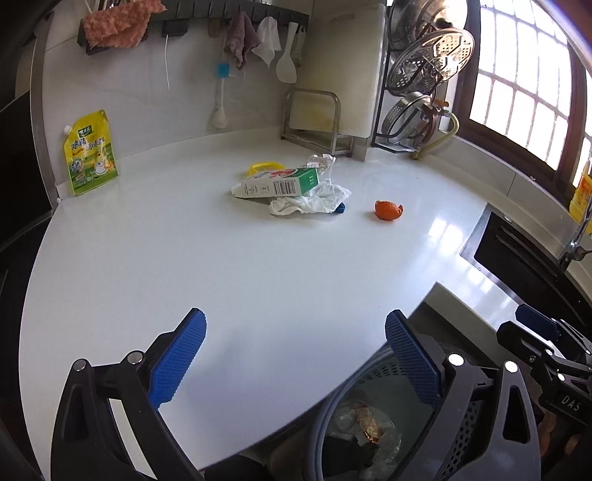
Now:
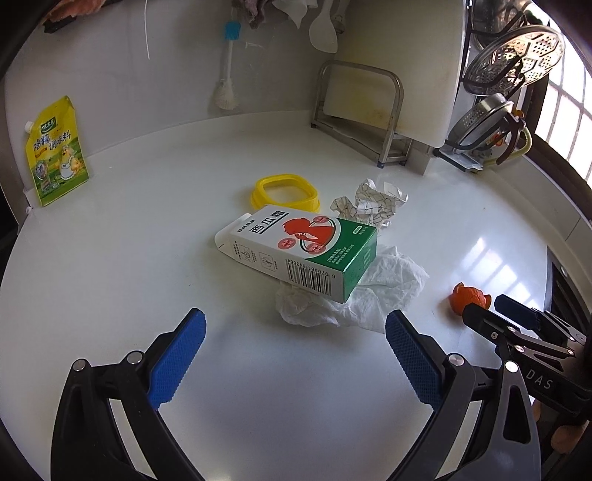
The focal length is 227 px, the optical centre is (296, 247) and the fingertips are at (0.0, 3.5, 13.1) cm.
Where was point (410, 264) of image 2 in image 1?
[338, 186]
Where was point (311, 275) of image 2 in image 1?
[285, 185]
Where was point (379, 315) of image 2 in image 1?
[322, 206]
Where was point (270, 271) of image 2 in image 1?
[265, 194]
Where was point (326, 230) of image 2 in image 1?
[291, 171]
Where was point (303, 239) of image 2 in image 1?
[280, 174]
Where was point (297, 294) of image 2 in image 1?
[279, 200]
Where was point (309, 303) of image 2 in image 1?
[286, 202]
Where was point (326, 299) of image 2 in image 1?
[293, 198]
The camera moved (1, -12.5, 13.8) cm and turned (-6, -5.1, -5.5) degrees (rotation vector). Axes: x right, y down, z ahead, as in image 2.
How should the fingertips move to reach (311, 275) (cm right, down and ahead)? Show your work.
In image 1: (285, 185)
Lens distortion: small
With the camera's turn undone = (285, 185) rotated by (6, 5.1, 5.5) degrees = (313, 159)
Disparity in y = 159 − 275 = -116 px
Pixels from centre = 159 − 247 = -88 px
Depth = (focal length × move down − pixels from centre × move ahead) ÷ disparity = (227 × (-12.5) − (-88) × 13.8) ÷ (-116) = (-2837.5 − (-1214.4)) ÷ (-116) = -1623.1 ÷ (-116) = 14.0 cm
Right of the camera = (x − centre x) × depth ÷ focal length = (311 − 296) × 14.0 ÷ 227 = 0.9 cm
Down from the camera = (y − centre y) × depth ÷ focal length = (275 − 247) × 14.0 ÷ 227 = 1.7 cm
From the fingertips = (right, down, depth) − fingertips = (0.9, 1.7, 14.0) − (0.0, 3.5, 13.1) = (0.9, -1.8, 0.9) cm
If I closed now, would that point be between the fingertips? maybe
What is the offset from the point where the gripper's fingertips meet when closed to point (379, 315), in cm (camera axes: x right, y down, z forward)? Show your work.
In image 1: (322, 206)
Lens distortion: small
With the camera's turn undone = (322, 206) rotated by (6, 5.1, 5.5) degrees = (349, 184)
Disparity in y = 184 − 315 = -131 px
Pixels from centre = 184 − 247 = -63 px
Depth = (focal length × move down − pixels from centre × move ahead) ÷ disparity = (227 × (-12.5) − (-63) × 13.8) ÷ (-131) = (-2837.5 − (-869.4)) ÷ (-131) = -1968.1 ÷ (-131) = 15.0 cm
Right of the camera ≈ 5.9 cm
Down from the camera ≈ 4.9 cm
From the fingertips = (right, down, depth) − fingertips = (5.9, 4.9, 15.0) − (0.0, 3.5, 13.1) = (5.9, 1.4, 1.9) cm
If I closed now, would that point be between the fingertips? no
